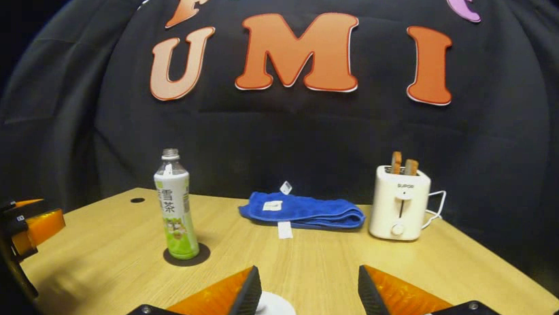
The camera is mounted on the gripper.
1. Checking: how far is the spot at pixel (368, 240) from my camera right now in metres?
Approximately 0.436 m.
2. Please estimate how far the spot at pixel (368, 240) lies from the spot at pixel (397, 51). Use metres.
The distance is about 0.648 m.
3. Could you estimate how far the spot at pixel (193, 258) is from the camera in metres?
The spot at pixel (193, 258) sits about 0.356 m away.
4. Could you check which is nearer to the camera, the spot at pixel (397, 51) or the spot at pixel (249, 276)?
It's the spot at pixel (249, 276).
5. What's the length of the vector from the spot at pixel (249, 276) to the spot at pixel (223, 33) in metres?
My estimate is 0.826 m.
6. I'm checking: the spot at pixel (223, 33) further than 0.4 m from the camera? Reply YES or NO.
YES.
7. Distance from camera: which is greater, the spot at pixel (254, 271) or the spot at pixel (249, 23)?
That's the spot at pixel (249, 23).
